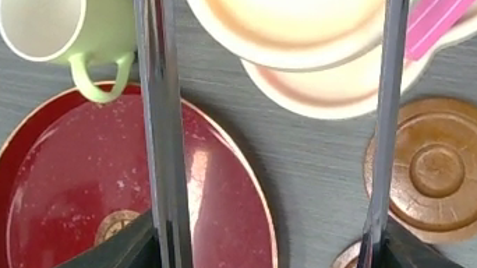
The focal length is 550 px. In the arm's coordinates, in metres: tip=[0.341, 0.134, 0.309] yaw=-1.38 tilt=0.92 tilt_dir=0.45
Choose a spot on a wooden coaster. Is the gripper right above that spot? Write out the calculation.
Wooden coaster: at (455, 166)
Spot straight below the gripper: (391, 177)
Gap right in the picture ≈ 0.048 m
Gap up in the picture ≈ 0.009 m
Picture right, in the arm's axes = (cos(yaw), sin(yaw)) = (cos(-1.38), sin(-1.38)) = (0.190, -0.982)
Picture up, in the arm's axes = (-sin(yaw), cos(yaw)) = (0.982, 0.190)
Move = gap right · picture right + gap up · picture up = 0.048 · (0.190, -0.982) + 0.009 · (0.982, 0.190) = (0.018, -0.045) m
Target = tip + move = (0.341, 0.134) + (0.018, -0.045) = (0.359, 0.089) m
Length of the move = √(0.018² + (-0.045)²) = 0.048 m
Lined up (within 0.02 m)? 0.048 ≥ 0.02, so no
